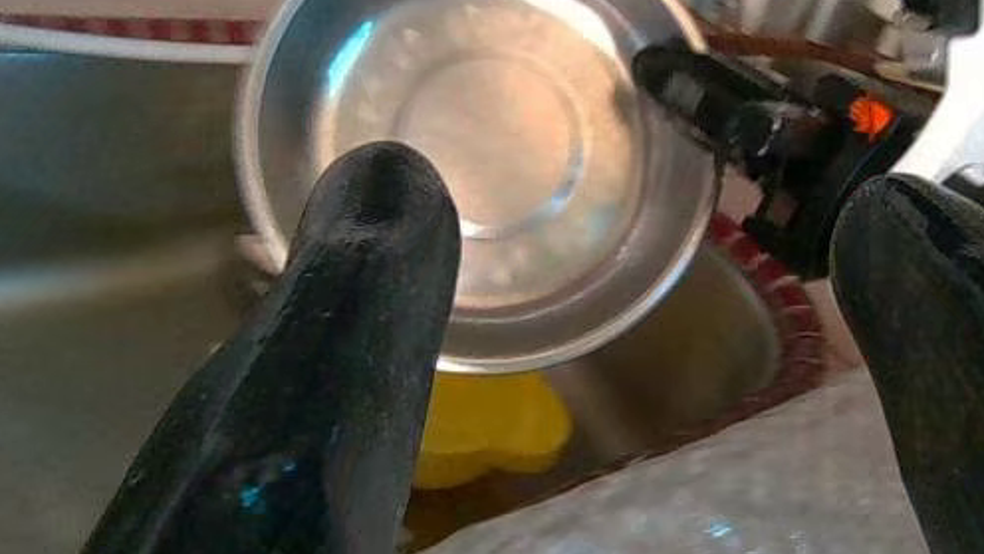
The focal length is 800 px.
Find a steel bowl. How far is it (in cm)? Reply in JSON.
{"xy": [471, 30], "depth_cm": 29.0}
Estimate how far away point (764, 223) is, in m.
0.291
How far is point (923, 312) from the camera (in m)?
0.083
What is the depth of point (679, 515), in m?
0.212
